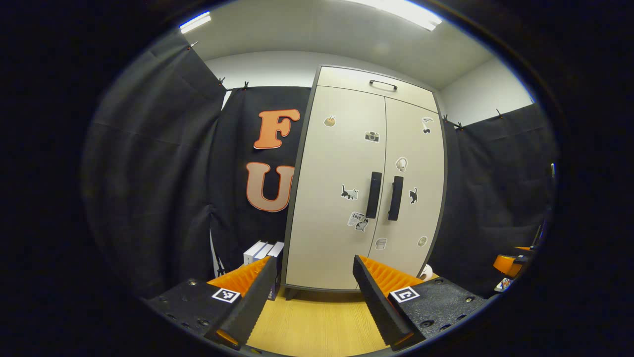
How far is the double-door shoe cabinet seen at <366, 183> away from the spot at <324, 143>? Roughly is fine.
approx. 19 centimeters
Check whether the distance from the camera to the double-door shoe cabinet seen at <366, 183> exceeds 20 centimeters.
yes
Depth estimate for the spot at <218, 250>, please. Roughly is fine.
approx. 91 centimeters
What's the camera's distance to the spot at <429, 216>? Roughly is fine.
approx. 46 centimeters
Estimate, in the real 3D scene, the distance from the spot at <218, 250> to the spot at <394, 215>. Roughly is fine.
approx. 118 centimeters
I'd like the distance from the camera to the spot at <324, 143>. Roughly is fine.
approx. 48 centimeters
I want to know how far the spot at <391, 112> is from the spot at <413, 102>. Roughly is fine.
approx. 16 centimeters
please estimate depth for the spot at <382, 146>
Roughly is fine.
approx. 48 centimeters
